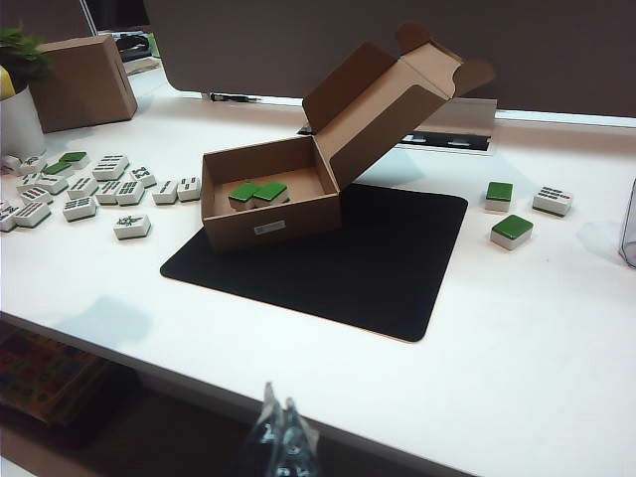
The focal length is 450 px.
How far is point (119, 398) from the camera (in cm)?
133.3
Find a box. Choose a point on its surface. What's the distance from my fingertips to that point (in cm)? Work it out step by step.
Where the fingertips would meet: at (281, 413), depth ~ 9.6 cm
Box: at (376, 96), depth ~ 69.7 cm
Forward = object depth - fingertip depth = 69.7 - 9.6 = 60.1 cm
Right of the fingertips ~ 9.0 cm
Down from the fingertips ~ -25.3 cm
Distance = sqrt(forward**2 + right**2 + down**2) = sqrt(60.1**2 + 9.0**2 + (-25.3)**2) = 65.8 cm
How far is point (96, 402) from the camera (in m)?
1.251
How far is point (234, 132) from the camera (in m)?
0.963
